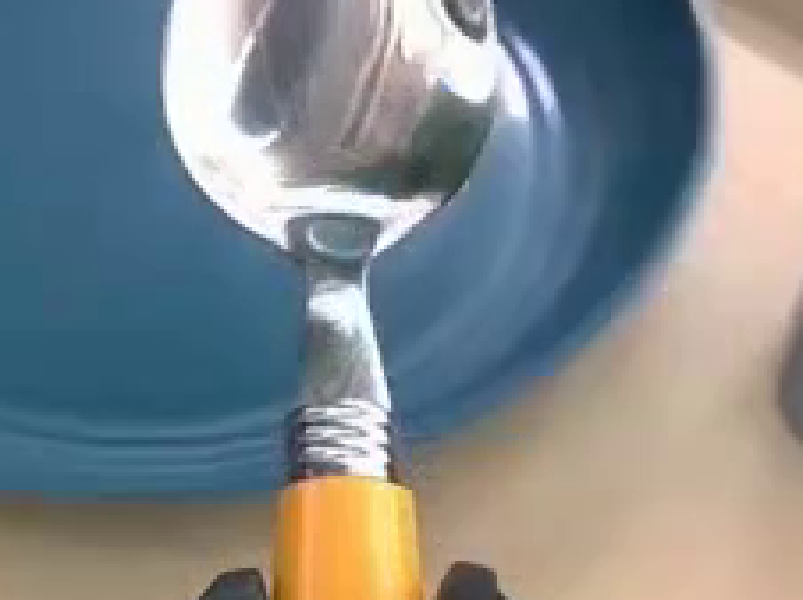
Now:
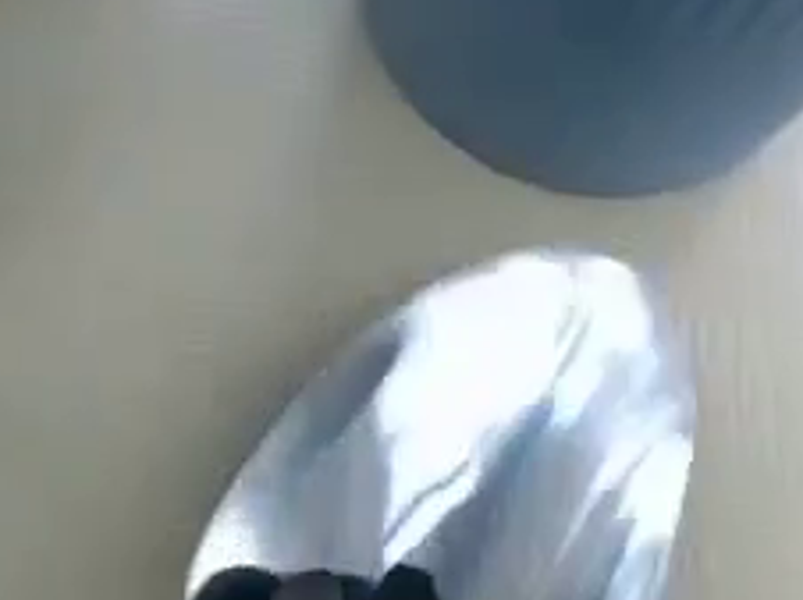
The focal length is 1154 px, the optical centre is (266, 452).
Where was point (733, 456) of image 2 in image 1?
out of view
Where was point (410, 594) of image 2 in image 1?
on the gripper
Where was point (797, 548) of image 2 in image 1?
out of view
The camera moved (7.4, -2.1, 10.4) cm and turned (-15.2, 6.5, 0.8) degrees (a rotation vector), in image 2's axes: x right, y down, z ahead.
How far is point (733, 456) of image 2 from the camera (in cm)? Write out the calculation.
In image 1: out of view, so can't triangulate
Estimated depth ≈ 12.4 cm
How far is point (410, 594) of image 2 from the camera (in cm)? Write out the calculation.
In image 1: it moves with the camera, so can't triangulate
Estimated depth ≈ 9.8 cm
